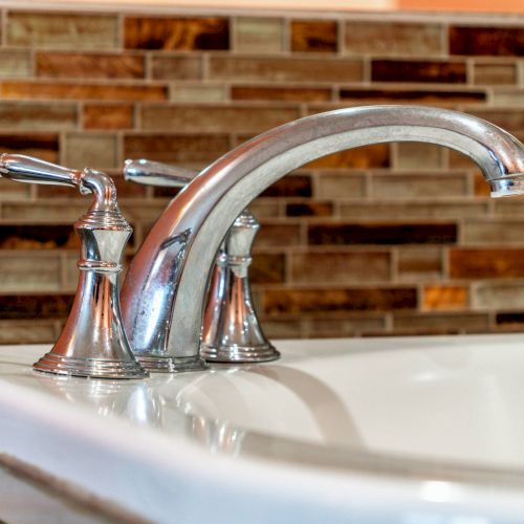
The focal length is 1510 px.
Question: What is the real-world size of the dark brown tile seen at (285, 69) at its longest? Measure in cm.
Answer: 11.2 cm

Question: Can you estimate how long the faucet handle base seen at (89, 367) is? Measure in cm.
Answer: 5.2 cm

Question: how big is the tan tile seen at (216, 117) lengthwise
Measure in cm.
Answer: 11.4 cm

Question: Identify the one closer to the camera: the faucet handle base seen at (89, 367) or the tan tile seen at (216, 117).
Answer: the faucet handle base

